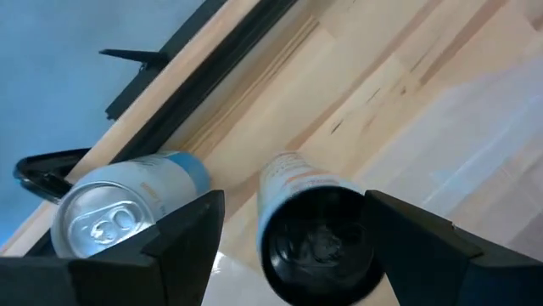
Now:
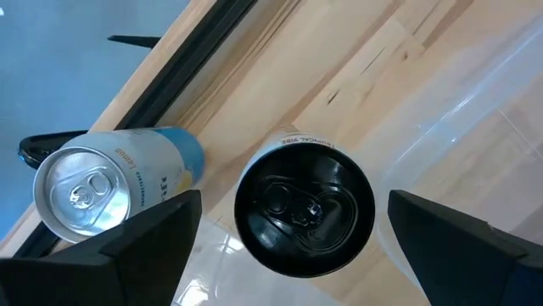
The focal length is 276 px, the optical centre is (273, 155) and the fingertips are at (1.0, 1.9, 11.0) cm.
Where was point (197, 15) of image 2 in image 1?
[207, 44]
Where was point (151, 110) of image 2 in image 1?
[156, 137]
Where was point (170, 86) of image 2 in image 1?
[178, 112]
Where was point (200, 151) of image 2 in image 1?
[207, 175]
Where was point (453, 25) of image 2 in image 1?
[446, 65]
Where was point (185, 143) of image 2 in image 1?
[194, 168]
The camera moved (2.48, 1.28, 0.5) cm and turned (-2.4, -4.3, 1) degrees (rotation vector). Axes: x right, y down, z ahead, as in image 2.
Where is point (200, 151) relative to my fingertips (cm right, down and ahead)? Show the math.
Match in image 1: (207, 175)
Lens distortion: small
With the camera's turn undone = (207, 175) rotated by (2.4, 4.3, -1) degrees = (229, 164)
Shift in x = 229 - 200 = 29 px
Pixels from centre = 229 - 273 = -44 px
Depth = (focal length * move right - pixels from centre * move ahead) / shift = (276 * 2.48 - (-44) * 0.5) / 29 = (684.48 - (-22)) / 29 = 706.48 / 29 = 24.4 cm
Right of the camera = (x - centre x) * depth / focal length = (200 - 273) * 24.4 / 276 = -6.5 cm
Down from the camera = (y - centre y) * depth / focal length = (151 - 155) * 24.4 / 276 = -0.4 cm
From the fingertips = (right, down, depth) - fingertips = (-6.5, -0.4, 24.4) - (1.0, 1.9, 11.0) = (-7.5, -2.3, 13.4) cm
Would the fingertips close on that exact spot? no
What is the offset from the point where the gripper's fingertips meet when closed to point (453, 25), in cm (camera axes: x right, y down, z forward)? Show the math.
Match in image 1: (446, 65)
Lens distortion: small
With the camera's turn undone = (446, 65) rotated by (2.4, 4.3, -1) degrees = (478, 43)
Shift in x = 478 - 453 = 25 px
Pixels from centre = 478 - 273 = 205 px
Depth = (focal length * move right - pixels from centre * move ahead) / shift = (276 * 2.48 - 205 * 0.5) / 25 = (684.48 - 102.5) / 25 = 581.98 / 25 = 23.3 cm
Right of the camera ≈ 15.4 cm
Down from the camera ≈ -11.1 cm
From the fingertips = (right, down, depth) - fingertips = (15.4, -11.1, 23.3) - (1.0, 1.9, 11.0) = (14.4, -13.0, 12.3) cm
Would the fingertips close on that exact spot? no
